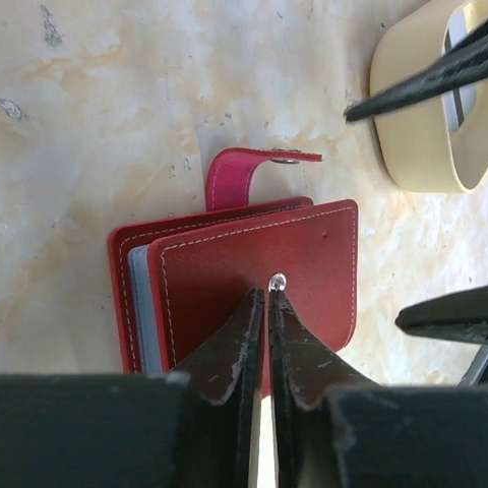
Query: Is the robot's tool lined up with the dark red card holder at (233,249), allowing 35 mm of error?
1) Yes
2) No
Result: 1
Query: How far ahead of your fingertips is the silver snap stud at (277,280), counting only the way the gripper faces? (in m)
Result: 0.010 m.
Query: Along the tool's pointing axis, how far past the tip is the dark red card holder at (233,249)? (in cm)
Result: 0.8 cm.
